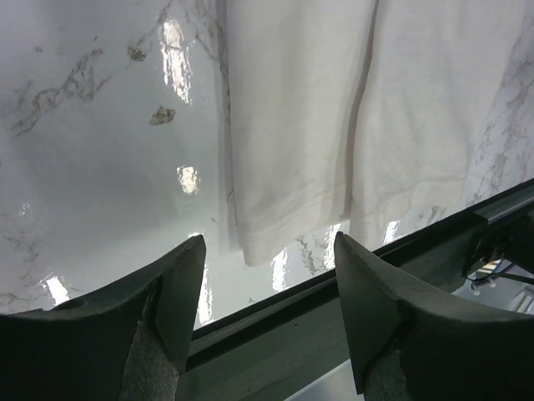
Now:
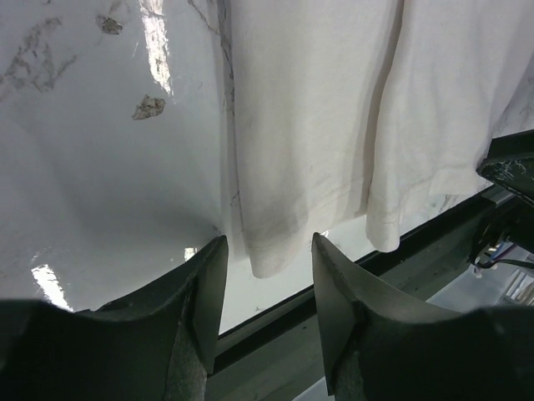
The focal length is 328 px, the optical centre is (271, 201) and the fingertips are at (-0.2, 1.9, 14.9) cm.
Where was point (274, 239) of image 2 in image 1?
[263, 231]
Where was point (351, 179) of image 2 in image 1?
[334, 184]
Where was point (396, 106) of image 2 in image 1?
[371, 122]
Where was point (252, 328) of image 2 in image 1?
[251, 320]
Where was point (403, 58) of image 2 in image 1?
[374, 82]
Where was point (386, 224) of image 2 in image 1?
[365, 224]
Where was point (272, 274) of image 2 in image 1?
[261, 263]
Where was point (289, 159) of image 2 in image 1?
[278, 162]
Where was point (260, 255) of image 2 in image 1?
[250, 245]
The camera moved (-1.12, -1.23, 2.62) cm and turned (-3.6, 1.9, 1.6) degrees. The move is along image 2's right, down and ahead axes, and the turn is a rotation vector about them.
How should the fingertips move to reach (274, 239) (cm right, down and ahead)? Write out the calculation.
Same point in image 1: (263, 231)
Lens distortion: small
With the camera's turn undone = (263, 231) rotated by (3.6, -1.9, -1.6) degrees = (253, 211)
Parallax in y = 211 − 239 = -28 px
Pixels from centre = 211 − 201 = 10 px
Depth = (focal length × move down − pixels from centre × move ahead) ÷ parallax = (328 × (-1.23) − 10 × 2.62) ÷ (-28) = (-403.44 − 26.2) ÷ (-28) = -429.64 ÷ (-28) = 15.3 cm
Right of the camera = (x − centre x) × depth ÷ focal length = (274 − 271) × 15.3 ÷ 328 = 0.1 cm
Down from the camera = (y − centre y) × depth ÷ focal length = (239 − 201) × 15.3 ÷ 328 = 1.8 cm
From the fingertips = (right, down, depth) − fingertips = (0.1, 1.8, 15.3) − (-0.2, 1.9, 14.9) = (0.3, -0.1, 0.4) cm
Between the fingers? yes
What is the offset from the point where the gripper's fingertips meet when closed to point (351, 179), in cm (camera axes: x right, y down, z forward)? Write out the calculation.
Same point in image 1: (334, 184)
Lens distortion: small
With the camera's turn undone = (334, 184) rotated by (3.6, -1.9, -1.6) degrees = (322, 162)
Parallax in x = 322 − 351 = -29 px
Pixels from centre = 322 − 271 = 51 px
Depth = (focal length × move right − pixels from centre × move ahead) ÷ parallax = (328 × (-1.12) − 51 × 2.62) ÷ (-29) = (-367.36 − 133.62) ÷ (-29) = -500.98 ÷ (-29) = 17.3 cm
Right of the camera = (x − centre x) × depth ÷ focal length = (351 − 271) × 17.3 ÷ 328 = 4.2 cm
Down from the camera = (y − centre y) × depth ÷ focal length = (179 − 201) × 17.3 ÷ 328 = -1.2 cm
From the fingertips = (right, down, depth) − fingertips = (4.2, -1.2, 17.3) − (-0.2, 1.9, 14.9) = (4.4, -3.1, 2.4) cm
Between the fingers? no
